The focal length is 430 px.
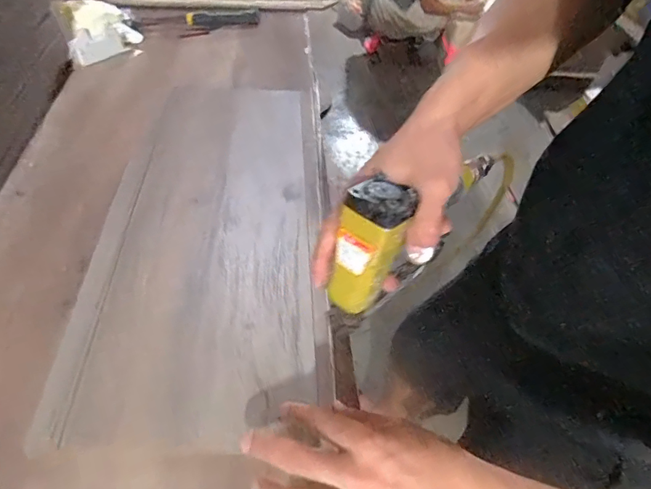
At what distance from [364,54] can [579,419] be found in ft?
8.633

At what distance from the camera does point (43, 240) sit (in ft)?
1.562

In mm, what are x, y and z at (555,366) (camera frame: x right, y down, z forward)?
(217, 115, 421)

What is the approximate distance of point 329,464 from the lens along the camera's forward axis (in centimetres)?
29.3

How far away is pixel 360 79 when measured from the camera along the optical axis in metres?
2.571

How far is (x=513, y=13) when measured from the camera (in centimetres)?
33.8

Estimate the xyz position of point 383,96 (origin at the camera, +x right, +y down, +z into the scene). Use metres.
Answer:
(0.327, -0.848, 2.470)

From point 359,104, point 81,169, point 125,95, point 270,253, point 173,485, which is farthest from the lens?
point 359,104

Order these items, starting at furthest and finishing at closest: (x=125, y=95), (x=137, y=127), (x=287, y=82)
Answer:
(x=287, y=82), (x=125, y=95), (x=137, y=127)

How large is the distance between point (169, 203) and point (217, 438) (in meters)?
0.281

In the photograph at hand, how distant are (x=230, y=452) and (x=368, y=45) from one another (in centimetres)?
265.4

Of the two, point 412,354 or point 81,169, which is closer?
point 412,354

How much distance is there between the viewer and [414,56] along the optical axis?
251.1 cm

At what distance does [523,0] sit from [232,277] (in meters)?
0.357

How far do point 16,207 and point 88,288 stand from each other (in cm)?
16.9

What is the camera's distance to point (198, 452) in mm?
339

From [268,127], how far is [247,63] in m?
0.222

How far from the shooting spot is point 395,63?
2.556 metres

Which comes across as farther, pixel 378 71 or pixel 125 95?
pixel 378 71

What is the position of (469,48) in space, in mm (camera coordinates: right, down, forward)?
(112, -153, 340)

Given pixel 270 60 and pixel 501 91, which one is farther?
pixel 270 60

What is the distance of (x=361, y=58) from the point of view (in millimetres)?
2664

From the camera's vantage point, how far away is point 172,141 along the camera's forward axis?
0.591 metres
